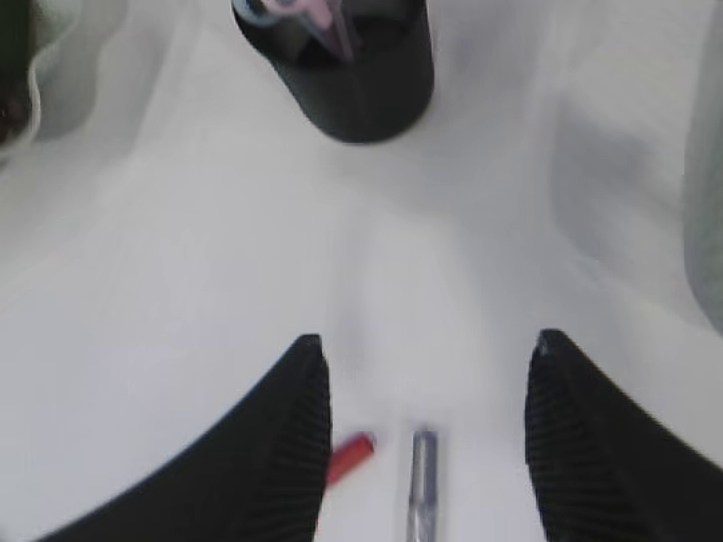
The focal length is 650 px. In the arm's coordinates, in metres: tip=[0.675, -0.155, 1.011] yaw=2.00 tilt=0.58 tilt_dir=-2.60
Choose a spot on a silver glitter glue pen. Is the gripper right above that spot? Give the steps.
Silver glitter glue pen: at (425, 445)
Spot straight below the gripper: (446, 324)
Gap right in the picture ≈ -0.011 m
Gap up in the picture ≈ -0.057 m
Picture right, in the arm's axes = (cos(yaw), sin(yaw)) = (cos(2.00), sin(2.00)) = (-0.416, 0.909)
Picture up, in the arm's axes = (-sin(yaw), cos(yaw)) = (-0.909, -0.416)
Move = gap right × picture right + gap up × picture up = -0.011 × (-0.416, 0.909) + (-0.057) × (-0.909, -0.416) = (0.056, 0.014) m
Goal = tip + move = (0.675, -0.155) + (0.056, 0.014) = (0.731, -0.141) m
Distance to move = √(0.056² + 0.014²) = 0.058 m
Lined up (within 0.02 m)? 0.058 ≥ 0.02, so no
